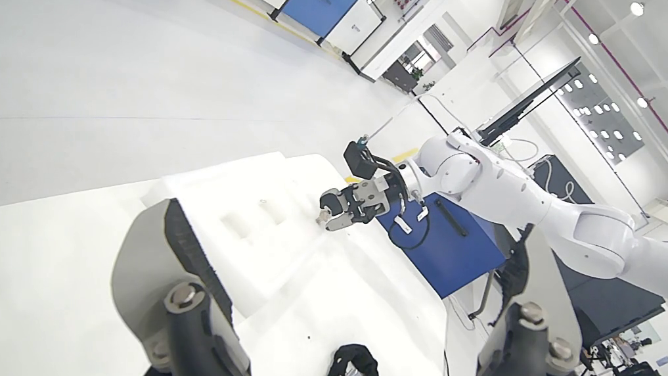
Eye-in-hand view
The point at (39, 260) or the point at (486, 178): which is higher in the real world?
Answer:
the point at (486, 178)
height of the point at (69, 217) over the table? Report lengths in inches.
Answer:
0.0 inches
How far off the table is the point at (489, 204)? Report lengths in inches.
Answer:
11.6 inches
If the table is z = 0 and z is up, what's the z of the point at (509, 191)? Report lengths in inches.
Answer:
13.2 inches
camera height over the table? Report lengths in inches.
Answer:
12.4 inches
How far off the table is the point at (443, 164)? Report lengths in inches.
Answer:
10.8 inches
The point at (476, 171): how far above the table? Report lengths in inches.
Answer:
12.3 inches
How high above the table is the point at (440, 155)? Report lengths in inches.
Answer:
11.0 inches
